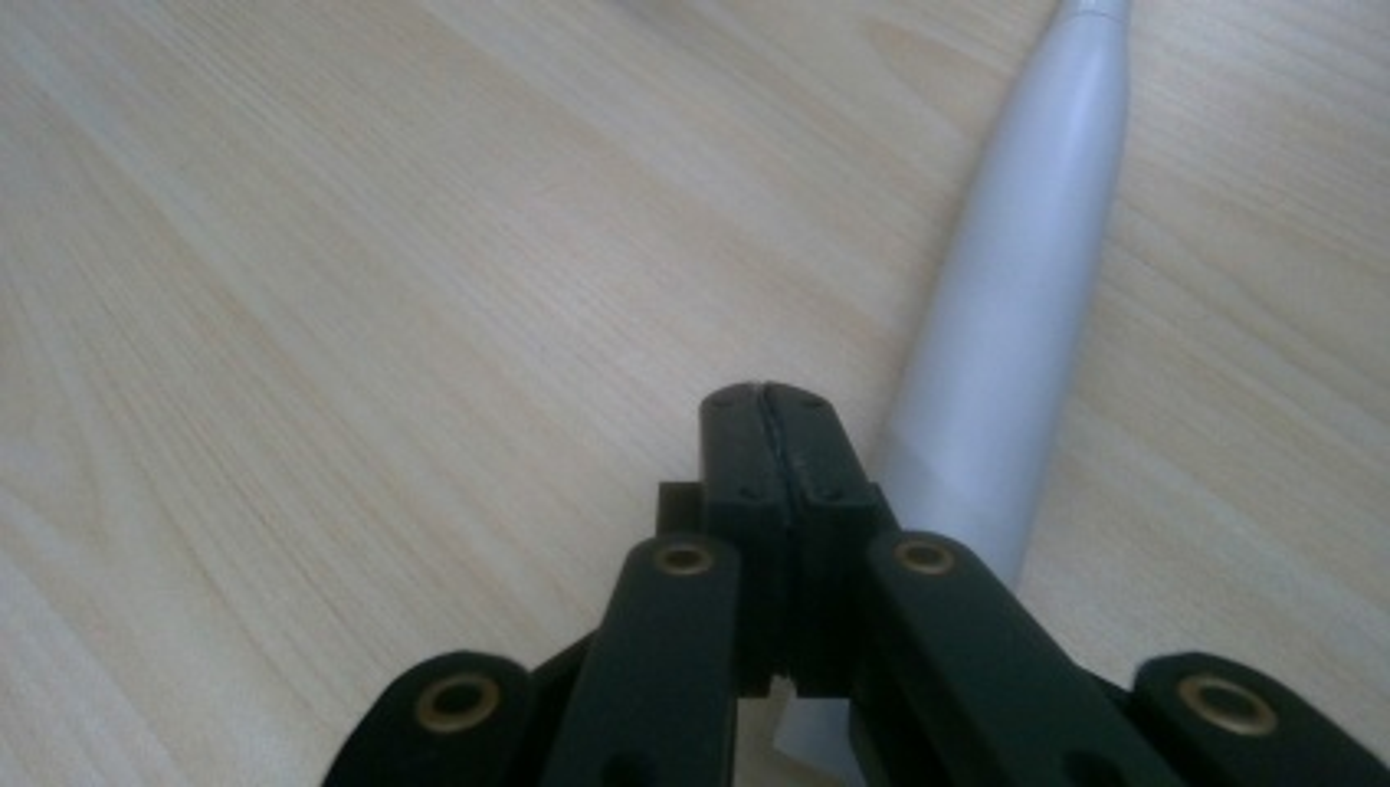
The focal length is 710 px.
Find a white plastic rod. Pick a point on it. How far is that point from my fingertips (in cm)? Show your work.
Where the fingertips would meet: pixel (749, 447), depth ~ 11.2 cm
White plastic rod: pixel (972, 421), depth ~ 10.5 cm
Ahead = object depth - fingertip depth = 10.5 - 11.2 = -0.7 cm
Right of the fingertips ~ 3.3 cm
Down from the fingertips ~ -0.4 cm
Total distance = sqrt(ahead**2 + right**2 + down**2) = sqrt((-0.7)**2 + 3.3**2 + (-0.4)**2) = 3.4 cm
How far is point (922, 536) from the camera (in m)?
0.075
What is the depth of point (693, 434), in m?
0.134
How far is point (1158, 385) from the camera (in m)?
0.132
